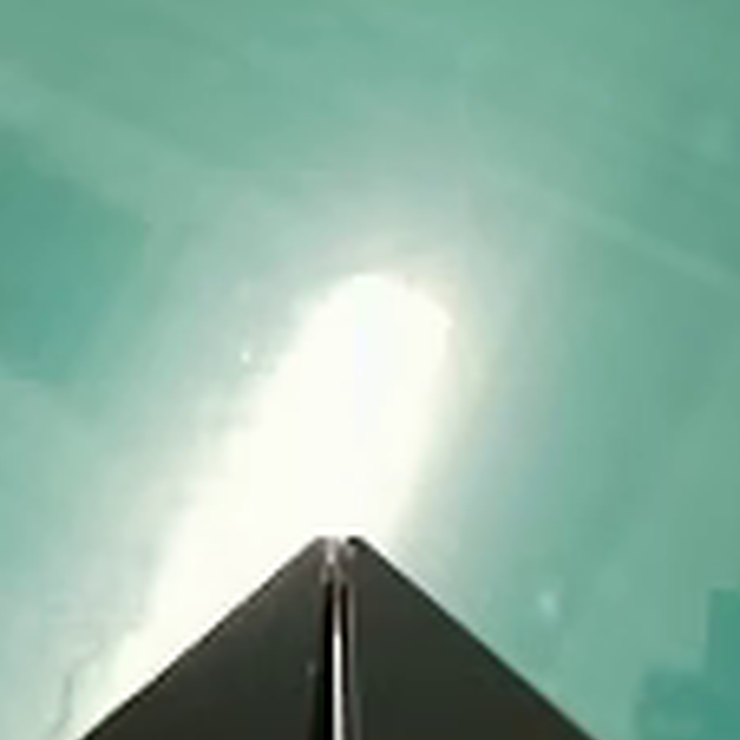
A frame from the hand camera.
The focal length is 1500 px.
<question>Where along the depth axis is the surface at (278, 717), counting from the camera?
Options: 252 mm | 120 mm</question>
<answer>120 mm</answer>
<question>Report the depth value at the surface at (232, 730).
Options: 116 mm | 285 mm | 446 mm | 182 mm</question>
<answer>116 mm</answer>
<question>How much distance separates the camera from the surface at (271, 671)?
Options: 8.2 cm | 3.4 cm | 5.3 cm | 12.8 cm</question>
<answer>12.8 cm</answer>
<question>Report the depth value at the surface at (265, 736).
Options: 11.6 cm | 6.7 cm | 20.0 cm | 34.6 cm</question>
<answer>11.6 cm</answer>
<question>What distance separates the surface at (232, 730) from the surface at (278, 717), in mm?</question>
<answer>5 mm.</answer>
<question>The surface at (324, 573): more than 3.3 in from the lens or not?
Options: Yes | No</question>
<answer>Yes</answer>
